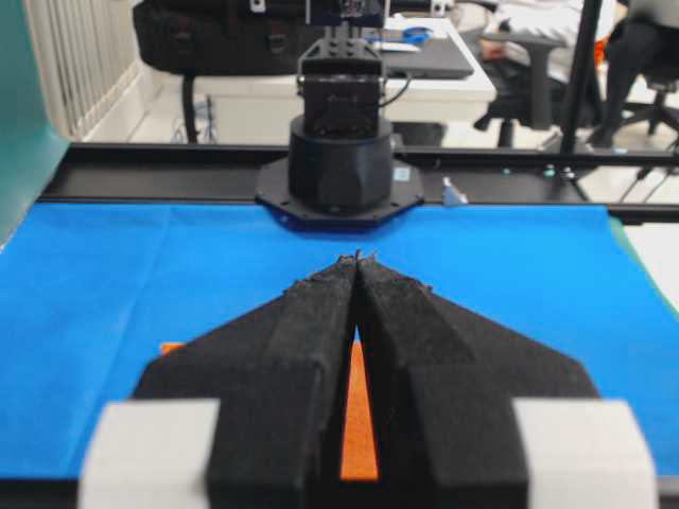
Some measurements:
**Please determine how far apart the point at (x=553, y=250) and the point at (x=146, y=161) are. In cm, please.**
Somewhere around 54.9 cm.

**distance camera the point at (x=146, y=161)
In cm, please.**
That's 93.5 cm.

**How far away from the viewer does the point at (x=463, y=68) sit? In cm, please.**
Somewhere near 148.3 cm.

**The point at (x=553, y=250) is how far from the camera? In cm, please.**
The camera is 74.7 cm from the point at (x=553, y=250).

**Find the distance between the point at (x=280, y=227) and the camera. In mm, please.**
784 mm.

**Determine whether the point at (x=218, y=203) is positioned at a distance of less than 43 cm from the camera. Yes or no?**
No

